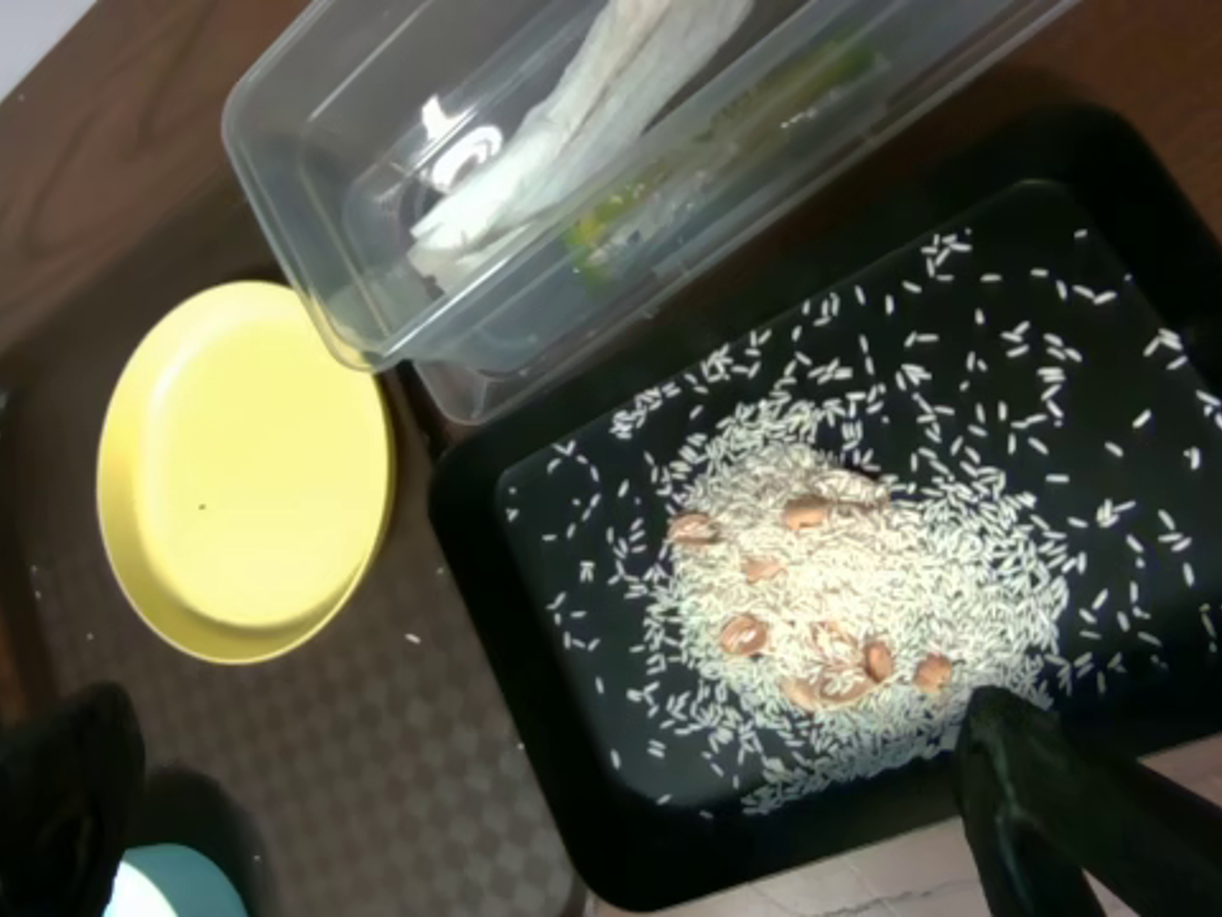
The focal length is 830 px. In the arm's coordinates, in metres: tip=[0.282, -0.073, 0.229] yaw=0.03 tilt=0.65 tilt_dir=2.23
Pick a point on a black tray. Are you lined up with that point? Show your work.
Black tray: at (1062, 169)
Going straight down, the gripper lands at: (796, 598)
Offset right in the image ≈ 0.090 m
Offset up in the image ≈ 0.147 m
Image right, in the arm's axes = (cos(yaw), sin(yaw)) = (cos(0.03), sin(0.03)) = (1.000, 0.030)
Image up, in the arm's axes = (-sin(yaw), cos(yaw)) = (-0.030, 1.000)
Move = offset right · image right + offset up · image up = 0.090 · (1.000, 0.030) + 0.147 · (-0.030, 1.000) = (0.086, 0.150) m
Goal = tip + move = (0.282, -0.073) + (0.086, 0.150) = (0.368, 0.077) m
Distance to move = √(0.086² + 0.150²) = 0.173 m
Lined up (within 0.02 m)? 0.173 ≥ 0.02, so no
